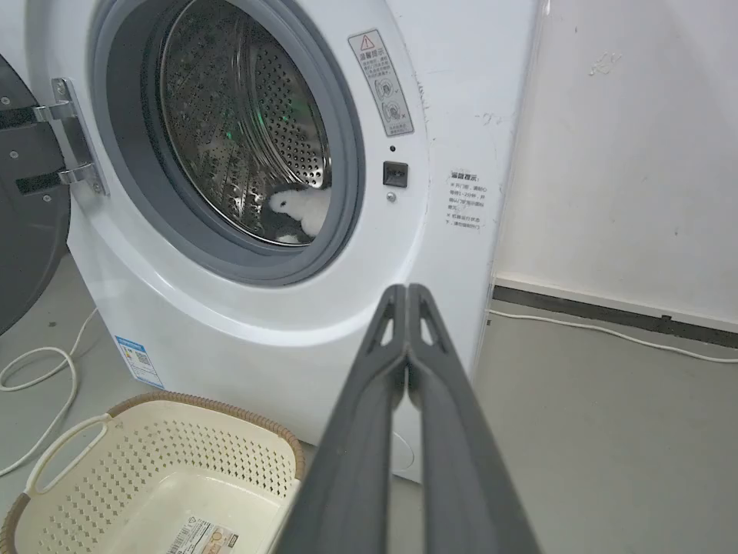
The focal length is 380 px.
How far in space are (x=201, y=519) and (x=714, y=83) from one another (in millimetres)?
1067

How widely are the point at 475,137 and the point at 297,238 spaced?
367 millimetres

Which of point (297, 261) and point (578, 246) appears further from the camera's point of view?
point (578, 246)

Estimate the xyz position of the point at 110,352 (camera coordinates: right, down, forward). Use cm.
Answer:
(-56.6, 16.6, 85.8)

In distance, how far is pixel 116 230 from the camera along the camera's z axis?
0.548 metres

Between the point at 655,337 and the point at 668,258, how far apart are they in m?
0.190

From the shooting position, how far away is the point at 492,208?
0.300m

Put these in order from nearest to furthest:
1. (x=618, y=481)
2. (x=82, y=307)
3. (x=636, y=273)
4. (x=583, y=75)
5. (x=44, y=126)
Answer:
(x=44, y=126), (x=618, y=481), (x=583, y=75), (x=636, y=273), (x=82, y=307)

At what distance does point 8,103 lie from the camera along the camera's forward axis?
41.2 cm

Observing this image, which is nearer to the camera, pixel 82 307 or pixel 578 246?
pixel 578 246

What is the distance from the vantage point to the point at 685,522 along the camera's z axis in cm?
50.7

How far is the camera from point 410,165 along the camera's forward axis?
329 mm

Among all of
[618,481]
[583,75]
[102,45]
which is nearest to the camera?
[102,45]

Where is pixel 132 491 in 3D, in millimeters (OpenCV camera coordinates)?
(-348, 316, 570)

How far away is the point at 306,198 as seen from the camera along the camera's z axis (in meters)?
0.644

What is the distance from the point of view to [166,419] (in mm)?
574

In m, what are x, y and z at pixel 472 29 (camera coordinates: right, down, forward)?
(0.069, -0.166, 0.244)

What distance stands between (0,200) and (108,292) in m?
0.204

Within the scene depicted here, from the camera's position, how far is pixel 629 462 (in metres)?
0.593

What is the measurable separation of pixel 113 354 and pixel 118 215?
46.0 cm

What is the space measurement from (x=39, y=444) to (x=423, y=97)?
2.766 ft

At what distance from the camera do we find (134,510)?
565mm
